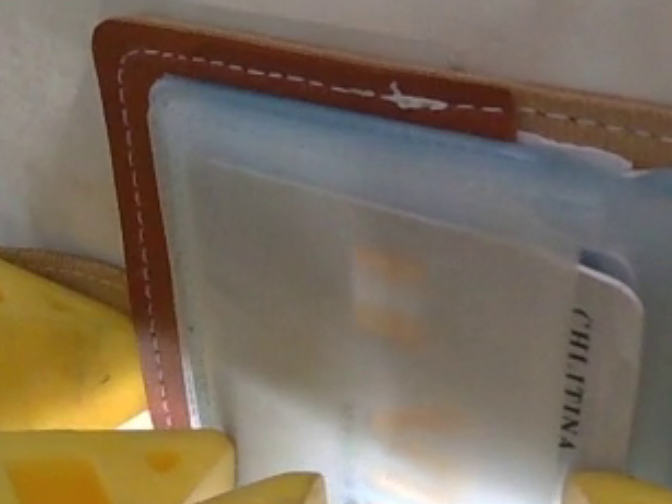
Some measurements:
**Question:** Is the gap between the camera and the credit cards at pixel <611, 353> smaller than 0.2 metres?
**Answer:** yes

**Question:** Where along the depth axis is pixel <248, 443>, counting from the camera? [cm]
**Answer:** About 11.9 centimetres from the camera.

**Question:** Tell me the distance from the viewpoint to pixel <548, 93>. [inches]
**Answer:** Around 3.3 inches.

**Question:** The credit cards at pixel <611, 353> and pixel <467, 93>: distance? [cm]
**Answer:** They're about 3.0 centimetres apart.

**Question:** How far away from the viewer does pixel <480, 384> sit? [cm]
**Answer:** 9.3 centimetres or so.

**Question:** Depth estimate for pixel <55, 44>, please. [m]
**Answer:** Around 0.124 metres.

